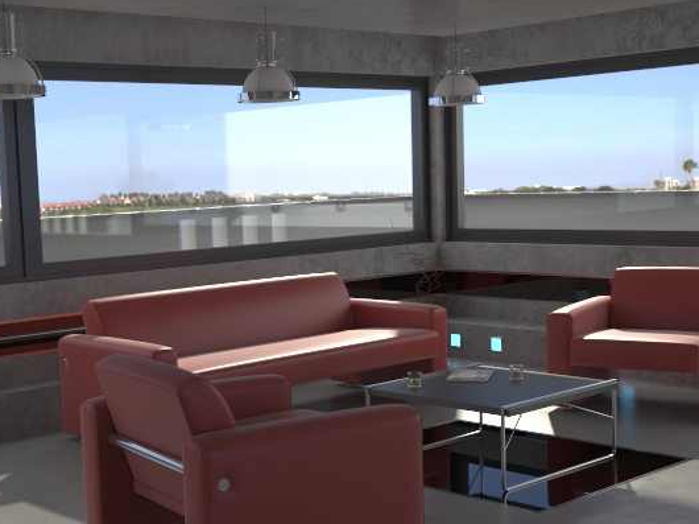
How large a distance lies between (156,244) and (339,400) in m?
1.81

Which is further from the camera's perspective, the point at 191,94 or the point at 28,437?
the point at 191,94

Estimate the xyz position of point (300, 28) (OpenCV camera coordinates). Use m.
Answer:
(-0.40, -1.87, 9.50)

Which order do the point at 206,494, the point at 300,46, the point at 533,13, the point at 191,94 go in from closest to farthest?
the point at 206,494, the point at 533,13, the point at 191,94, the point at 300,46

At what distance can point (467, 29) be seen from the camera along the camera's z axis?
8850 millimetres

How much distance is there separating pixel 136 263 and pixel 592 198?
3.85m

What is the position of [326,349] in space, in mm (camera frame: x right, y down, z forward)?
(-149, 557, 7474)

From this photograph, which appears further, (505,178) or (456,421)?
(505,178)

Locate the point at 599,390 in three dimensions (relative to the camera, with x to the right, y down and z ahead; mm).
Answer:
(1346, 697, 6477)

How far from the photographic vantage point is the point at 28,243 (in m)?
7.85

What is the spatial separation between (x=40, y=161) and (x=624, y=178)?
4656 millimetres

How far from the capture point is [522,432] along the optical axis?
731cm

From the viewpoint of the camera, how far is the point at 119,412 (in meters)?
4.93

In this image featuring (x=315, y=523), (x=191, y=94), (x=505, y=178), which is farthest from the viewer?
(x=505, y=178)

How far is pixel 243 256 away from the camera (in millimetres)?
9243

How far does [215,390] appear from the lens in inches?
174

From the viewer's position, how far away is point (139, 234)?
8599 mm

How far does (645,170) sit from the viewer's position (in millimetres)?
9548

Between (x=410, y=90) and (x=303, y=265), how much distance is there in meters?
2.12

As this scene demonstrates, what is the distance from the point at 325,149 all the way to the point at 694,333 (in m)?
3.51

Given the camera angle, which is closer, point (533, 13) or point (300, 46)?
point (533, 13)

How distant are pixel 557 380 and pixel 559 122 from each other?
12.7ft

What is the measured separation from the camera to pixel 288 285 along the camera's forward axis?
8440 mm
